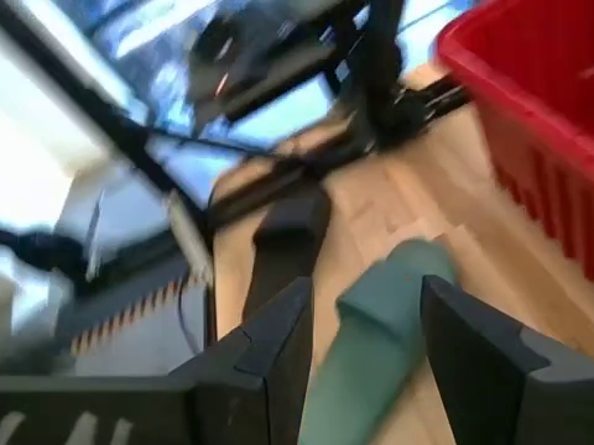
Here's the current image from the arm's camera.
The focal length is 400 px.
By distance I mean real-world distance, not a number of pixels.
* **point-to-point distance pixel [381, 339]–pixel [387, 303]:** 0.036 metres
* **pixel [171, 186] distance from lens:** 0.664 metres
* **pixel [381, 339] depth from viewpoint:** 0.394 metres
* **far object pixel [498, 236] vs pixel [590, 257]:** pixel [498, 236]
